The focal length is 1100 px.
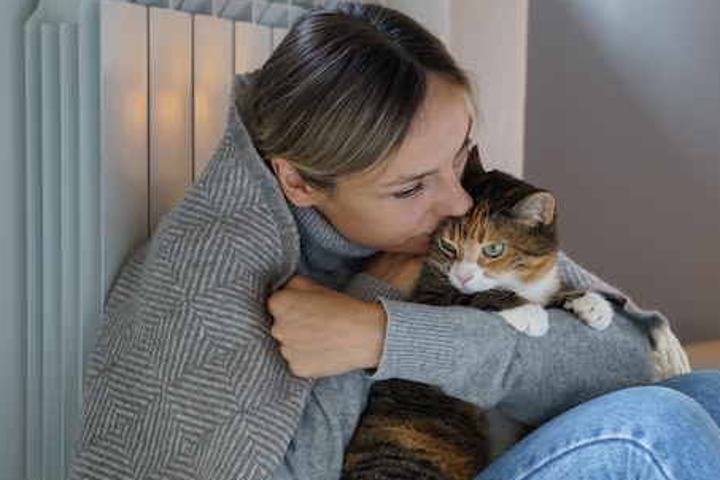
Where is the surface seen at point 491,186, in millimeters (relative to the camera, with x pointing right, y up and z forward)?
(158, 64, 1324)

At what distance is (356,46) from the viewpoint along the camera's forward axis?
1.16m

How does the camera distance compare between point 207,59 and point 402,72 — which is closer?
point 402,72

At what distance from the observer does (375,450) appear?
3.85ft

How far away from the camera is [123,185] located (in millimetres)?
1297

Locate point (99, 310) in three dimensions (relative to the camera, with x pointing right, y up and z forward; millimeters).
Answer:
(-305, -83, 1288)

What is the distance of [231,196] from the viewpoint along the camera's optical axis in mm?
1203

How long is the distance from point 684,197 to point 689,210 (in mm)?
31

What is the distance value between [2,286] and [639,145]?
1.61 m

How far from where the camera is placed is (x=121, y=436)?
1.18 m

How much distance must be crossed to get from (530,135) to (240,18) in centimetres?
124

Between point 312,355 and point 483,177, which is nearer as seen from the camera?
point 312,355

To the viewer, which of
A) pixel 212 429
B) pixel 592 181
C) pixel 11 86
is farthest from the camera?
pixel 592 181

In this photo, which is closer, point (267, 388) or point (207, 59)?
point (267, 388)

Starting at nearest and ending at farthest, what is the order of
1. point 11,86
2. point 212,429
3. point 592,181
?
point 212,429 < point 11,86 < point 592,181

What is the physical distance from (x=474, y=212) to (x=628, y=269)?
1347 mm

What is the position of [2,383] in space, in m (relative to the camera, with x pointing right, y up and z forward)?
(-0.44, -0.18, 1.34)

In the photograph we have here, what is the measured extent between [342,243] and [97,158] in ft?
0.99

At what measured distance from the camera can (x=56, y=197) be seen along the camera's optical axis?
133 centimetres

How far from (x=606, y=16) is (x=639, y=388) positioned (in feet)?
5.16

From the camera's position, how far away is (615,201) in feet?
8.33

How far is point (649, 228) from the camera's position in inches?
99.1

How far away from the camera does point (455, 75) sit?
1.22 metres
